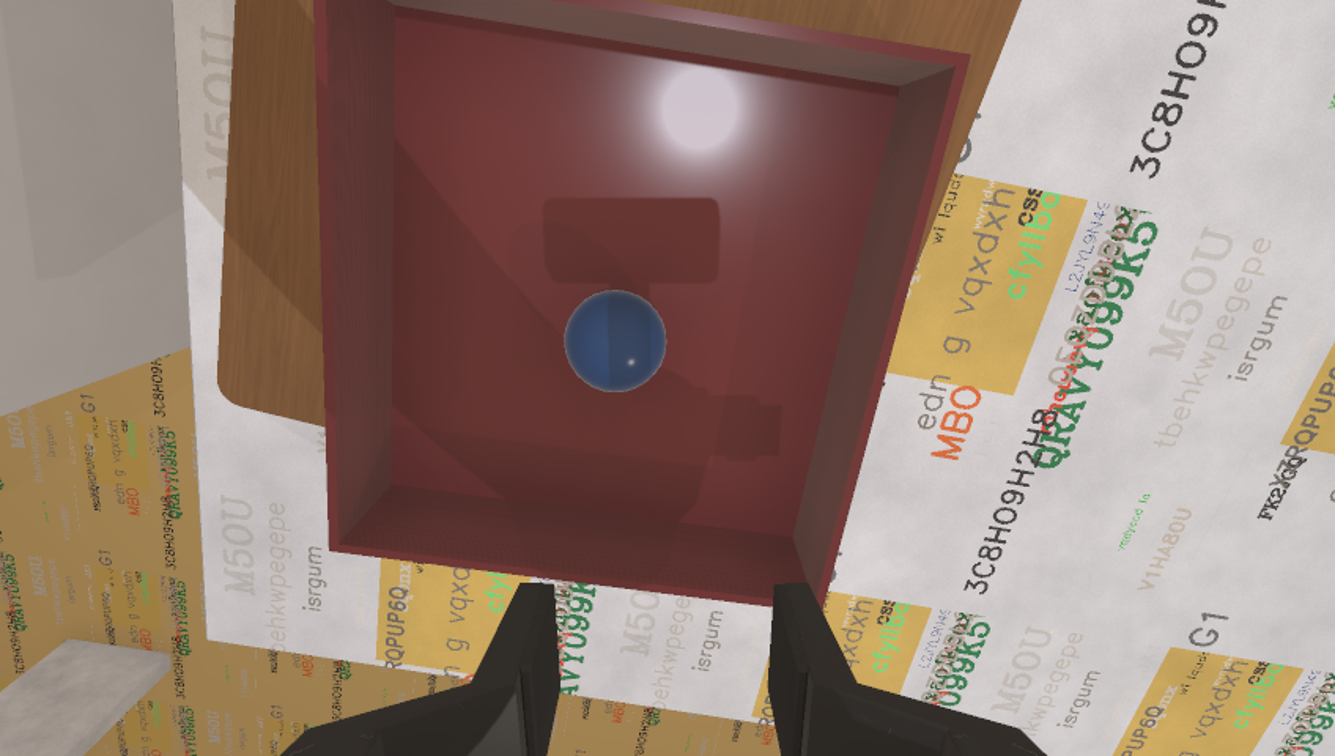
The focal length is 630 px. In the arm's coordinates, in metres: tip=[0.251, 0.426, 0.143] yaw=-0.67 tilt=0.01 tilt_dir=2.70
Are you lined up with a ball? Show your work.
Ball: at (614, 340)
Going straight down, the gripper lands at: (668, 347)
Error right in the image ≈ -0.020 m
Error up in the image ≈ 0.014 m
Image right, in the arm's axes = (cos(yaw), sin(yaw)) = (cos(-0.67), sin(-0.67)) = (0.784, -0.621)
Image up, in the arm's axes = (-sin(yaw), cos(yaw)) = (0.621, 0.784)
Move = error right × image right + error up × image up = -0.020 × (0.784, -0.621) + 0.014 × (0.621, 0.784) = (-0.007, 0.023) m
Goal = tip + move = (0.251, 0.426) + (-0.007, 0.023) = (0.244, 0.449) m
Length of the move = √((-0.007)² + 0.023²) = 0.024 m
Lined up (within 0.02 m)? 0.024 ≥ 0.02, so no
